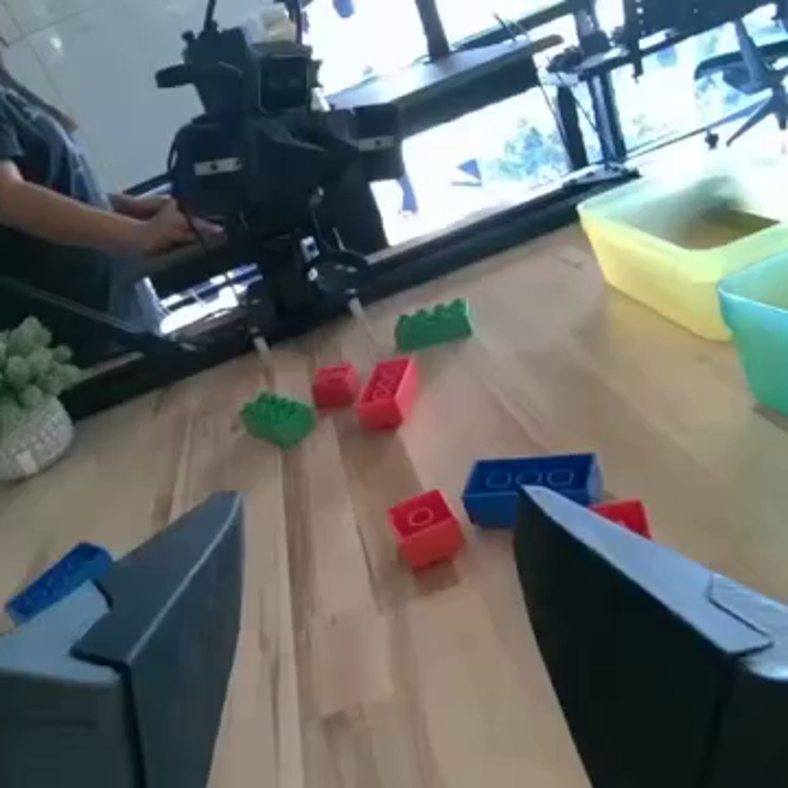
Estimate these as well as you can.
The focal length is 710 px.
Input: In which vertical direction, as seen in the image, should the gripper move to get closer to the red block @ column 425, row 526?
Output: down
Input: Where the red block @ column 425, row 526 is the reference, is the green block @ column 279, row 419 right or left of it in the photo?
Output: left
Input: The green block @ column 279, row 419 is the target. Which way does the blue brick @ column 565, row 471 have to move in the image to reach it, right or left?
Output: left
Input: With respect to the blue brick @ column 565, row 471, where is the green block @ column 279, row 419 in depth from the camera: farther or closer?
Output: farther
